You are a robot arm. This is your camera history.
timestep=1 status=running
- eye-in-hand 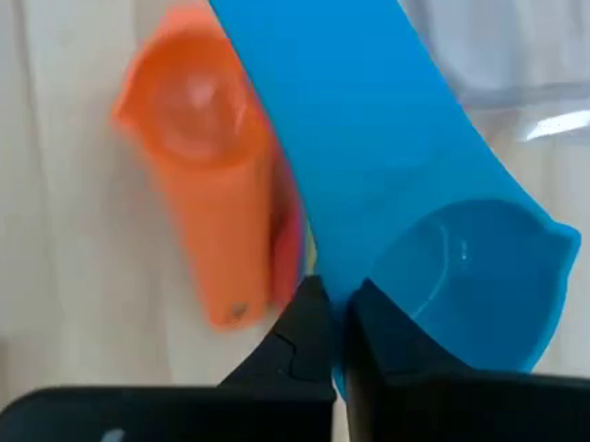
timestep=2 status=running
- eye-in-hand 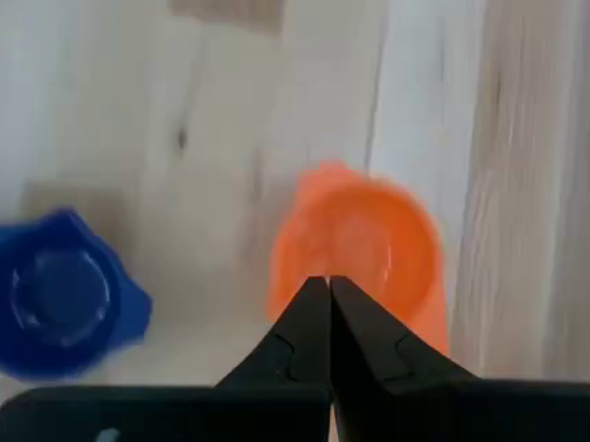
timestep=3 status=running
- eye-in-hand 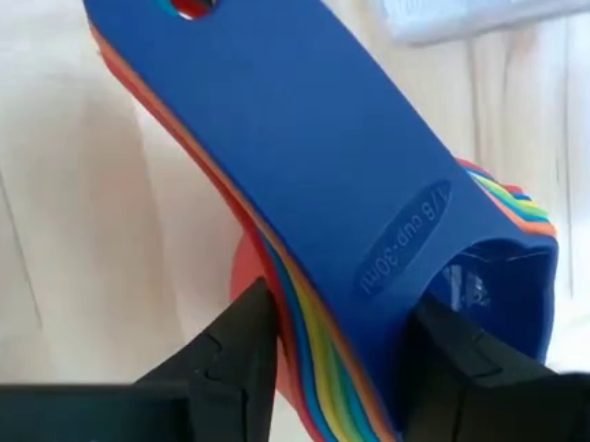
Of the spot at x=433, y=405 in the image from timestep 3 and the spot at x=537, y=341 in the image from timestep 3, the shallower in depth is the spot at x=433, y=405 in the image from timestep 3.
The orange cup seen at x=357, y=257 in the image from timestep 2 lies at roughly 0.179 metres from the camera.
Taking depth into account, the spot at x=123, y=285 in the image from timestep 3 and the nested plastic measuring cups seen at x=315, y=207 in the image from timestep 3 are 0.095 metres apart.
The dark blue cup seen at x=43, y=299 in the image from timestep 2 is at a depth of 0.158 metres.
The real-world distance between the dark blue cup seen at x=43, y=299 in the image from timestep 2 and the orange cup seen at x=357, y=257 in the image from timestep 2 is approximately 0.120 metres.
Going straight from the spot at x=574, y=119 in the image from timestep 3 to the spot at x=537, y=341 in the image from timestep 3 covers 0.188 metres.
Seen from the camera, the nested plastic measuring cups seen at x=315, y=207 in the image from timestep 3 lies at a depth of 0.079 metres.
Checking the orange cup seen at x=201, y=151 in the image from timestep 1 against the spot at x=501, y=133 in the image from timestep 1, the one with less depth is the orange cup seen at x=201, y=151 in the image from timestep 1.
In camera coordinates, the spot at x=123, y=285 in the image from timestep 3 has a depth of 0.148 metres.
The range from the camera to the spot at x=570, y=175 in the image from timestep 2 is 0.194 metres.
